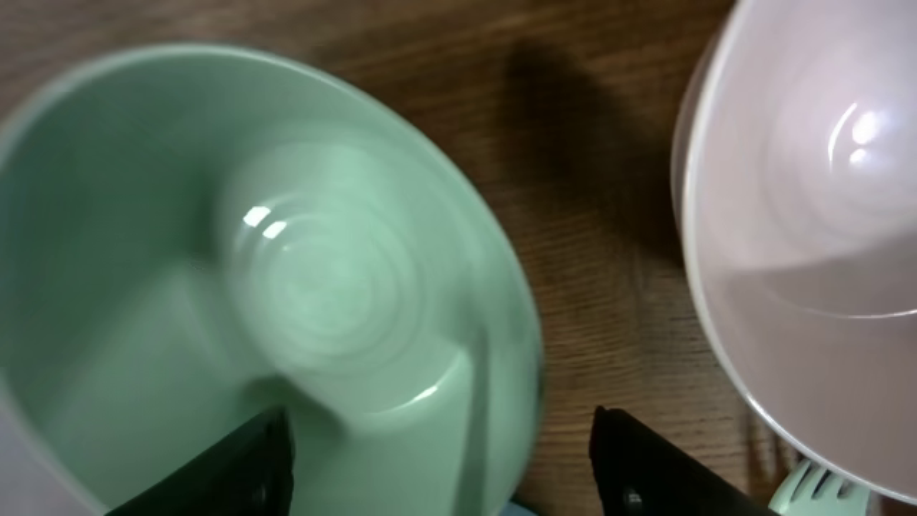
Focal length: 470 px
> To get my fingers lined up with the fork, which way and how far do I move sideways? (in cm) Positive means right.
10.3
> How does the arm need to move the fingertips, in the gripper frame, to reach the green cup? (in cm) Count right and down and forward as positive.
-5.6, -1.4, 4.9
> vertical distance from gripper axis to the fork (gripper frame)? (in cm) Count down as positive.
4.4
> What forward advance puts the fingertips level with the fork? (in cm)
1.9
